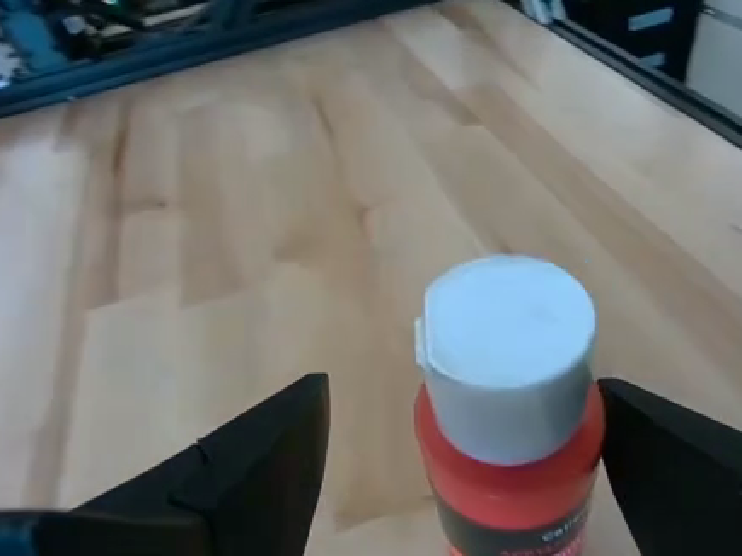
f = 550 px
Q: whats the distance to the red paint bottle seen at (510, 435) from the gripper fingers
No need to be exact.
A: ~3 cm
